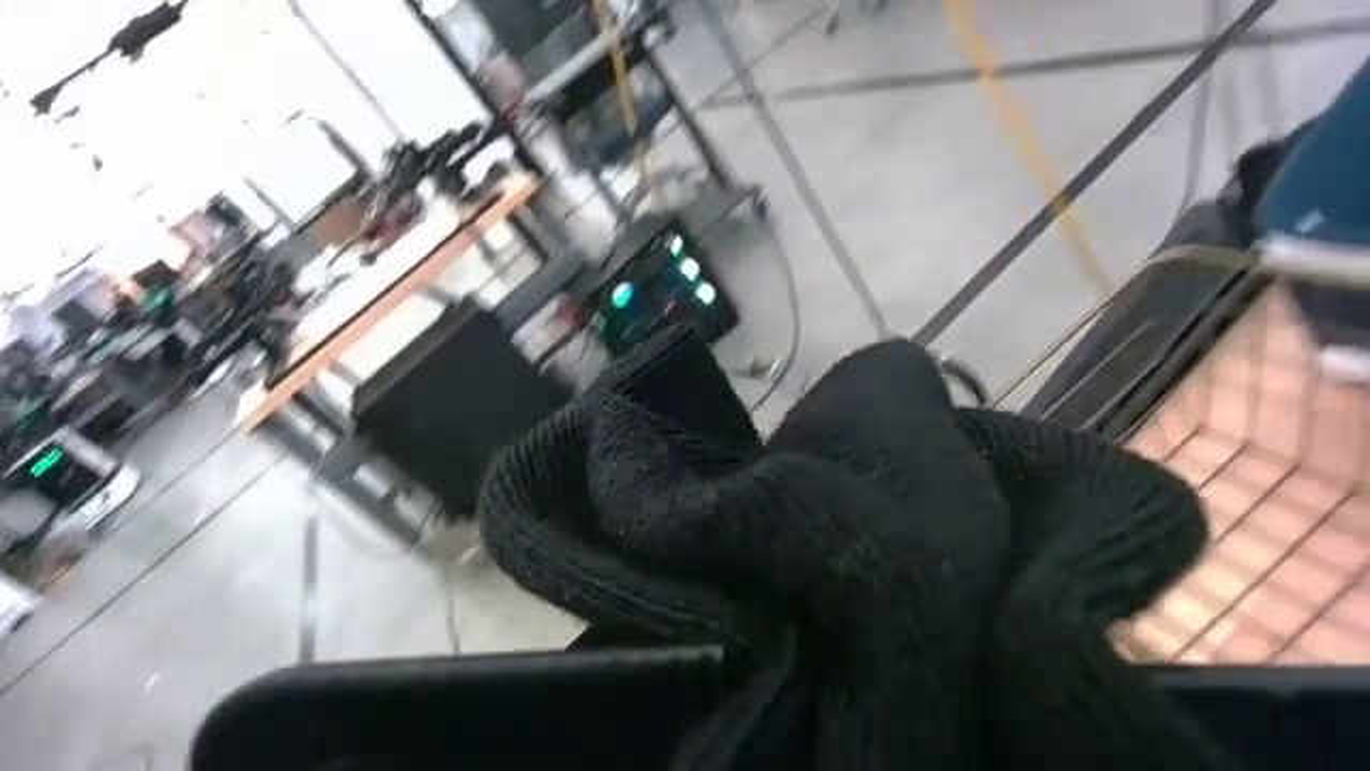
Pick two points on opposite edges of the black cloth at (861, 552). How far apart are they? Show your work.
Real size ≈ 8.2 cm
Opposite edges: (488, 547), (1194, 557)
Size in the image = √((1194 - 488)² + (557 - 547)²) = 706 px
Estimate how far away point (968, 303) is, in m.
2.03
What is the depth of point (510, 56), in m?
2.78
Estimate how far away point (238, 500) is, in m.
4.03
